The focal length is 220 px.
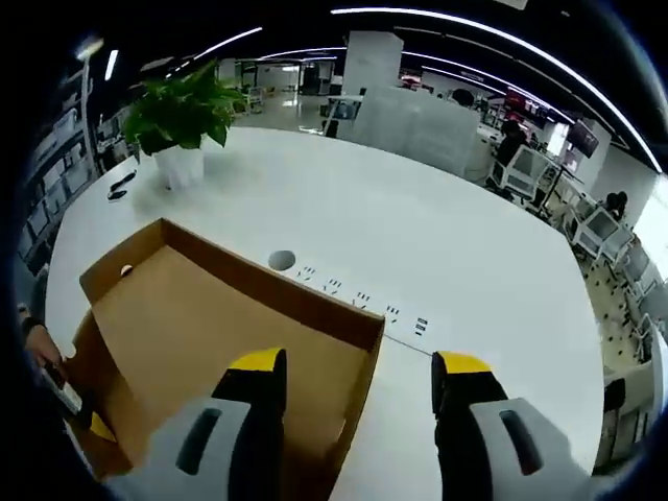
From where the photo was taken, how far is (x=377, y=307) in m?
0.28

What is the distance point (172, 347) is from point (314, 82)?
6103 millimetres

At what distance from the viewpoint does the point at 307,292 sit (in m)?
0.17

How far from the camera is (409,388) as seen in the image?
204mm

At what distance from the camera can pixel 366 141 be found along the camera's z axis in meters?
0.77

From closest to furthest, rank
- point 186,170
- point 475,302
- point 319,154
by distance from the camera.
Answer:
point 475,302
point 186,170
point 319,154

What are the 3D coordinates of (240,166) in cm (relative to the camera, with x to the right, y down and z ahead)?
(-31.8, -25.6, 55.0)

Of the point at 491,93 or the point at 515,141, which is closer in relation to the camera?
the point at 515,141

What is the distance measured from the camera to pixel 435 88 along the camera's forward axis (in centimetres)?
385.8

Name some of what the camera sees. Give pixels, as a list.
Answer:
- potted plant (177, 120)

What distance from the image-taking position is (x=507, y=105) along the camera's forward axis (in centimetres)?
181.0

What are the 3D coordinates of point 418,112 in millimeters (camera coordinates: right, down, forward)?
(253, -522, 658)

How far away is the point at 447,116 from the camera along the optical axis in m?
0.62

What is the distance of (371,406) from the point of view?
189 mm

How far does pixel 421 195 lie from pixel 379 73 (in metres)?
5.02

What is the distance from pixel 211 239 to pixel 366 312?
1.039 ft

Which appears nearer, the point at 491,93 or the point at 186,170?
the point at 186,170

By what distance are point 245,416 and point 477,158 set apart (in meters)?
2.96
